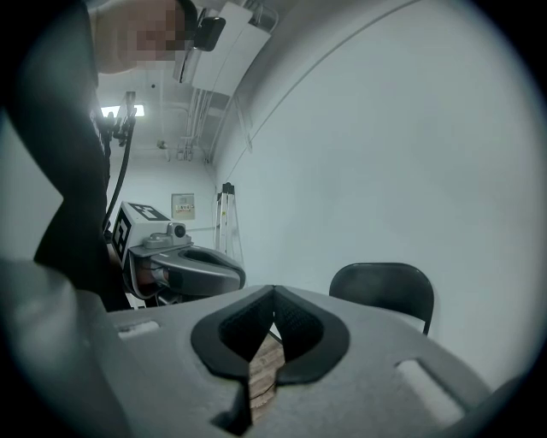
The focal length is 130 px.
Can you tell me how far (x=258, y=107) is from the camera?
41.39 inches

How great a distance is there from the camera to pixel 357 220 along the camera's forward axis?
492 millimetres

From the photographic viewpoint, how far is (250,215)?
129.9cm

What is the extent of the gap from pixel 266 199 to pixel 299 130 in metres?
0.574

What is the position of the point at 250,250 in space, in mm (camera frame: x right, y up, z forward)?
(-269, -323, 1363)

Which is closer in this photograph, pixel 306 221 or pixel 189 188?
pixel 306 221

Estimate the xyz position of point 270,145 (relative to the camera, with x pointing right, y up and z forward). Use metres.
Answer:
(-0.041, 0.609, 0.957)

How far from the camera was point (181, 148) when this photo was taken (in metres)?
2.075

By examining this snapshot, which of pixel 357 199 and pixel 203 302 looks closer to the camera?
pixel 203 302

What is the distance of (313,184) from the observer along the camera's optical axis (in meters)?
0.668

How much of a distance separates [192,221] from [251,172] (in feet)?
6.211

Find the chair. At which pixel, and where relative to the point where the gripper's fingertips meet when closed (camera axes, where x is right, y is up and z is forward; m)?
(385, 292), offset (0.423, -0.219, 0.255)

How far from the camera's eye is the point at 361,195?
47.0cm

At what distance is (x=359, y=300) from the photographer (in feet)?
1.442

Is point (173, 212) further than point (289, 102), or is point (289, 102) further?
point (173, 212)

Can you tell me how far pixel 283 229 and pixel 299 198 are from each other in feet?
0.835

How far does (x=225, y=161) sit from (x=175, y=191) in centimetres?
132.5

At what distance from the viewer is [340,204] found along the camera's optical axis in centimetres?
55.3
